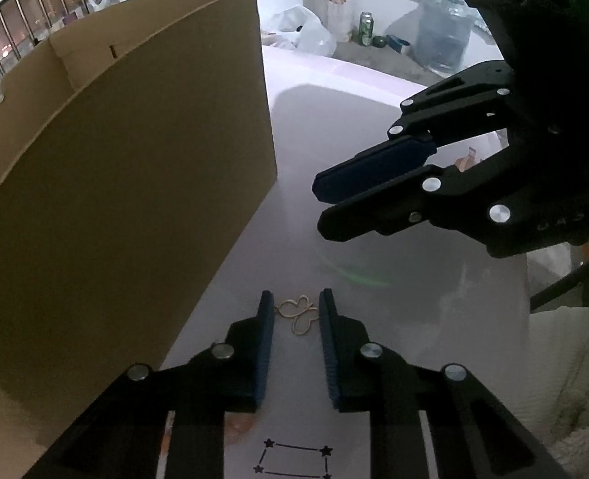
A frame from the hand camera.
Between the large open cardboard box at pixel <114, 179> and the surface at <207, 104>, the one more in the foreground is the large open cardboard box at pixel <114, 179>.
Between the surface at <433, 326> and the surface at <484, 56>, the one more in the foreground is the surface at <433, 326>.
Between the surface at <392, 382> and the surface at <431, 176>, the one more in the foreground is the surface at <392, 382>.
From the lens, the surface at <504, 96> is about 8.8 cm away.
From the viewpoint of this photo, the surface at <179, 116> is 6.9 cm away.
